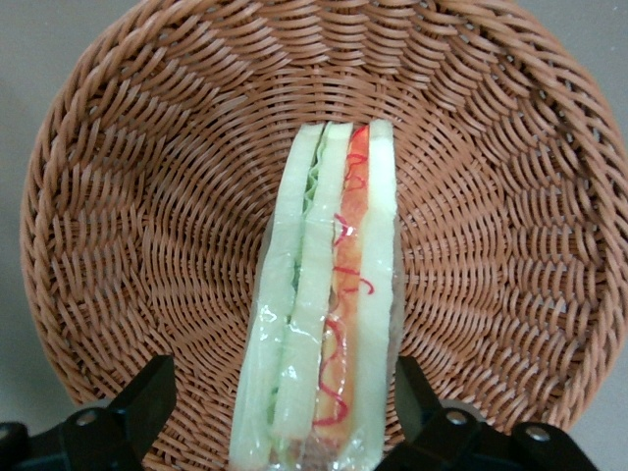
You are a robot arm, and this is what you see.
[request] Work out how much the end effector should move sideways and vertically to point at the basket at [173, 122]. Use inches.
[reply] 2.5 inches to the left, 4.2 inches up
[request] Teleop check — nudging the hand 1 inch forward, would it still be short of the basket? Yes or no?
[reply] Yes
